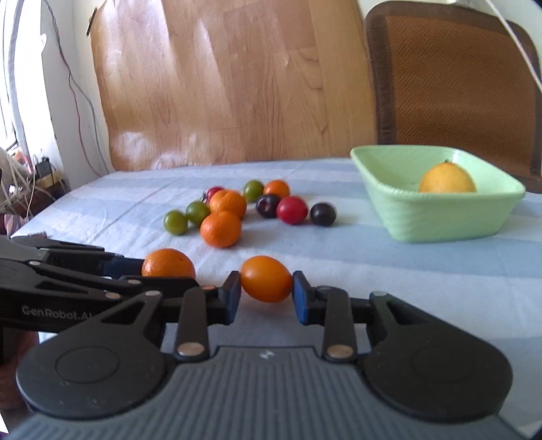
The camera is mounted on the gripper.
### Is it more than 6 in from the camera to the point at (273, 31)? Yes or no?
Yes.

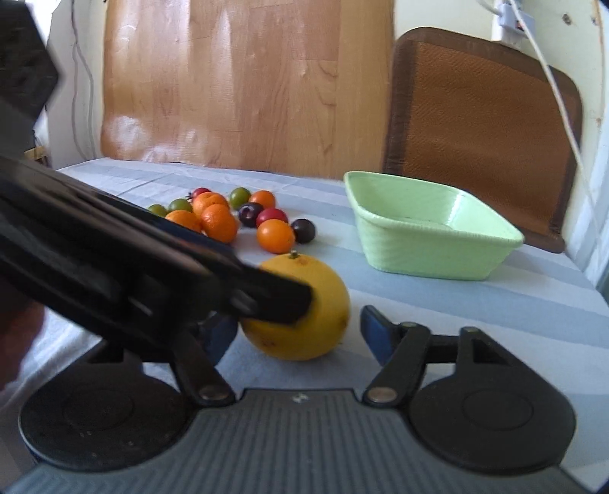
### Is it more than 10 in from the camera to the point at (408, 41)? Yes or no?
Yes.

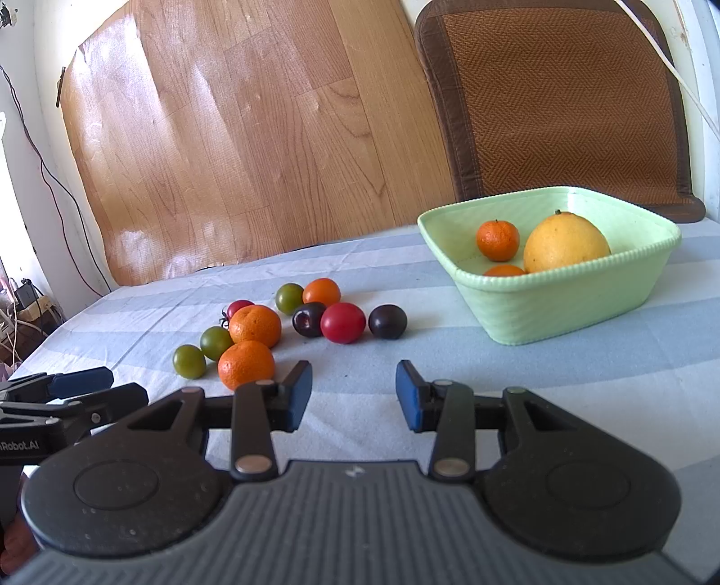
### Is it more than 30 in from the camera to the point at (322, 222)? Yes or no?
No.

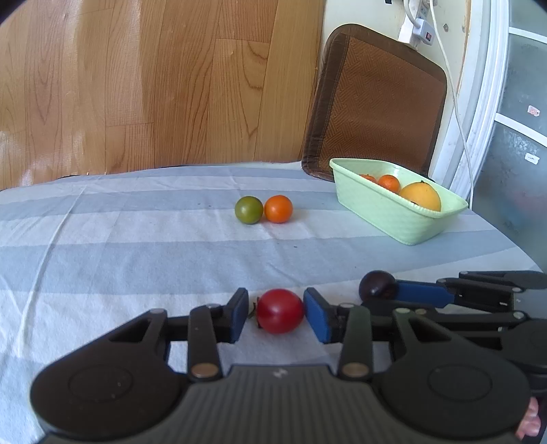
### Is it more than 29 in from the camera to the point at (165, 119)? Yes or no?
No.

